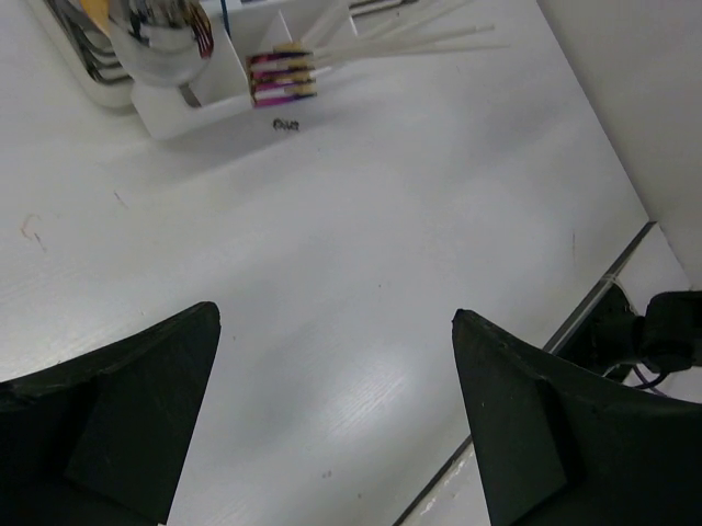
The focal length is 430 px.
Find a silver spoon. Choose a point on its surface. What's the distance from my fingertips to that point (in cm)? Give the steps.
Where the fingertips would meet: pixel (333, 315), depth ≈ 14.9 cm
Silver spoon: pixel (161, 38), depth ≈ 18.9 cm
Ahead = object depth − fingertip depth = 18.9 − 14.9 = 4.0 cm
Right of the fingertips ≈ -7.8 cm
Down from the fingertips ≈ -11.8 cm
Distance = √(ahead² + right² + down²) = √(4.0² + (-7.8)² + (-11.8)²) = 14.7 cm
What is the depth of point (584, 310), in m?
0.604
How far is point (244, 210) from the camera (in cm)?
39.7
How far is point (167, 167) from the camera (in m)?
0.371
